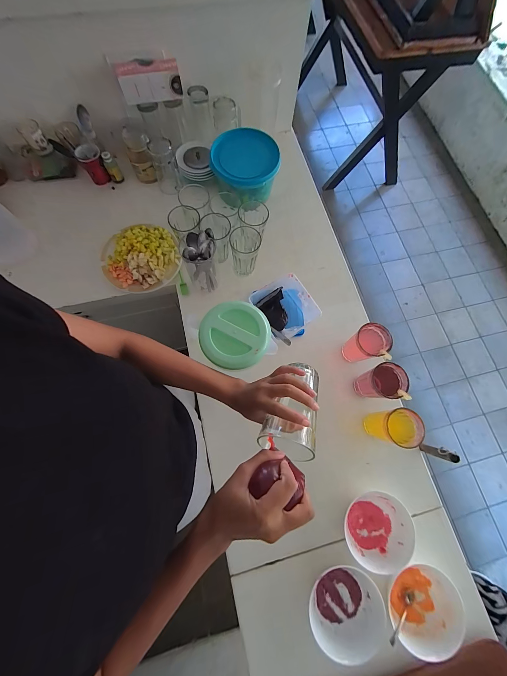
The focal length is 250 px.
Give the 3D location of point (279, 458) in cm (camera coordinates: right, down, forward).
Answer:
(3.2, 15.1, 31.8)

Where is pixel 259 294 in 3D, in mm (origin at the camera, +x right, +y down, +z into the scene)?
(15, -111, 658)

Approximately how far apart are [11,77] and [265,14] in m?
0.620

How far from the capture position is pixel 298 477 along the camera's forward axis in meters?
0.302

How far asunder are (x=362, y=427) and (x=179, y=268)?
25.27 inches

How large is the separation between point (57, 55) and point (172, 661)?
6.600 ft

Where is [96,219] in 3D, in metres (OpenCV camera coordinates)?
(-0.487, -0.368, 0.790)

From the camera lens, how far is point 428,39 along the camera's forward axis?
116.1 cm

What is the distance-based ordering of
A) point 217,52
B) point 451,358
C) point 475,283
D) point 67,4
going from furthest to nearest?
point 475,283, point 451,358, point 217,52, point 67,4

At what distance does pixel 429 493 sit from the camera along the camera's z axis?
0.606 meters

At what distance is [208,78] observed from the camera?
71.6 centimetres

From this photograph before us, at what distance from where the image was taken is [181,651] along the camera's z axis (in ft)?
3.531

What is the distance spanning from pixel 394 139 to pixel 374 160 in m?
0.311

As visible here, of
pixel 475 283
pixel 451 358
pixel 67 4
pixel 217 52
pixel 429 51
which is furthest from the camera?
pixel 475 283

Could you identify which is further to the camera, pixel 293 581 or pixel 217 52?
pixel 217 52

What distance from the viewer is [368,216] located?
192.2cm

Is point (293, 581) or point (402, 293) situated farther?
point (402, 293)

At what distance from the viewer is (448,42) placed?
118.9 cm

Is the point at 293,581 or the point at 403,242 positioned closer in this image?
the point at 293,581

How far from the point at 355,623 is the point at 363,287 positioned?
1.641 m

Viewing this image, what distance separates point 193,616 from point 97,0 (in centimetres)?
199.6

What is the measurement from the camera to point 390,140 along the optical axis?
171.1 centimetres

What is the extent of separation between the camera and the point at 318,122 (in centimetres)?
219.1
